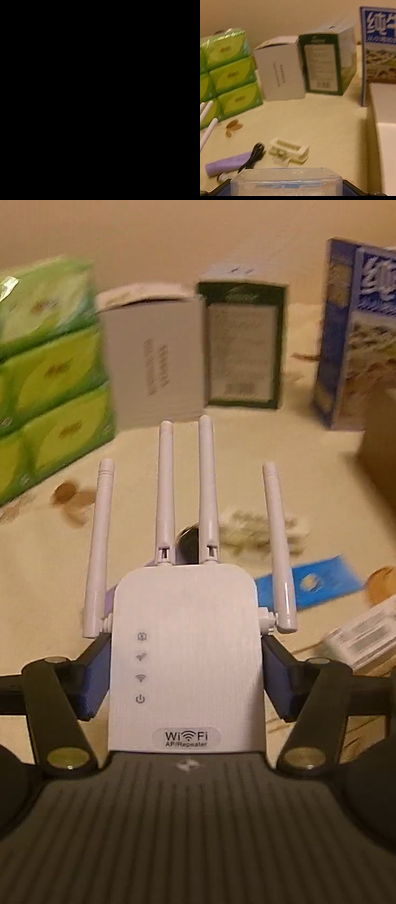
Prompt: At what distance from the camera does pixel [364, 17] appear?
Response: 0.43 meters

Prompt: How far from the camera would you say pixel [284, 4] is?
Response: 1.15 meters

Prompt: whether pixel [386, 60] is farther from the viewer than pixel [338, 47]
Response: No

